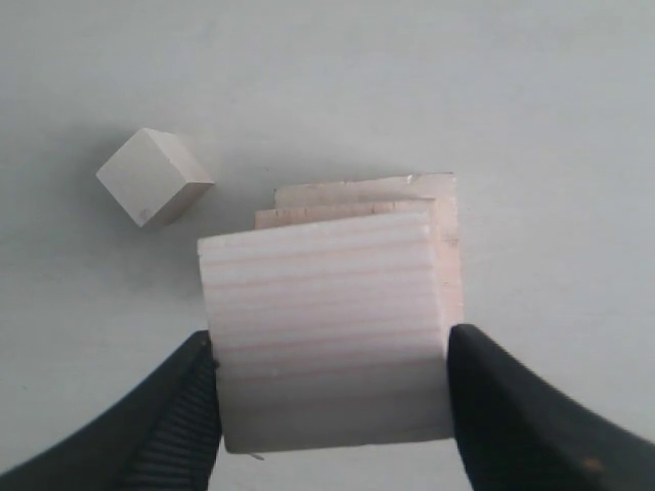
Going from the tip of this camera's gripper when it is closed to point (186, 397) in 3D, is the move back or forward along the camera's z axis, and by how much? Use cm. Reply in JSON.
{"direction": "back", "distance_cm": 2.7}

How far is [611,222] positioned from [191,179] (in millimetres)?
232

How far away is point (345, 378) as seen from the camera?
108mm

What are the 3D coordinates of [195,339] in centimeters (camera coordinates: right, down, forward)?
(-2.9, 2.5, 11.1)

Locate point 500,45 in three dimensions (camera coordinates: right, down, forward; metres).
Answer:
(0.096, -0.100, 0.280)

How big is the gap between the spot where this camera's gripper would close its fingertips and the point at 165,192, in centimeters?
19.2

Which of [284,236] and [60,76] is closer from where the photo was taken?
[284,236]

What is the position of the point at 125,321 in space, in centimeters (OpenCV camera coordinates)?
(-13.1, 6.3, 33.2)

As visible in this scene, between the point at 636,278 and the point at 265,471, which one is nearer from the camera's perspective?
the point at 636,278

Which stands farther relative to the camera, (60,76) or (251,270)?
(60,76)

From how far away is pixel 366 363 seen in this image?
0.108 m

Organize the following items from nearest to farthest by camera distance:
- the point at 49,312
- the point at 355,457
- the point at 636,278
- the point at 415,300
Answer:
the point at 415,300, the point at 636,278, the point at 355,457, the point at 49,312

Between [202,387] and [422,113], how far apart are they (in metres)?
0.226

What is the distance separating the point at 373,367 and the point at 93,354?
0.288m

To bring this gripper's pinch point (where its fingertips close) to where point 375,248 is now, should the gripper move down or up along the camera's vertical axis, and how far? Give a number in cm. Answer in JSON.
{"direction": "up", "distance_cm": 2.9}

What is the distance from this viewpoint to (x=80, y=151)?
331 millimetres

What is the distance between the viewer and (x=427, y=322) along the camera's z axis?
0.107 meters

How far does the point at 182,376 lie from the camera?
0.094 metres

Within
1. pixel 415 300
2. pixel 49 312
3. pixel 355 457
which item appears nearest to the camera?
pixel 415 300

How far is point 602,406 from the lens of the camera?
281 mm

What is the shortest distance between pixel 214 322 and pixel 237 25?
0.244 metres

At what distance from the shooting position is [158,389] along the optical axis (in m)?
0.090

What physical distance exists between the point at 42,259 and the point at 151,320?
8.7 centimetres

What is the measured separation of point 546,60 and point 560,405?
0.243 metres

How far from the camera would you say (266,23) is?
0.998ft

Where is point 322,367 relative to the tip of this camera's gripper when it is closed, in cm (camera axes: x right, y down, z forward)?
(-0.2, -0.3, -1.1)

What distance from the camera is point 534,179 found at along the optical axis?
28.1 centimetres
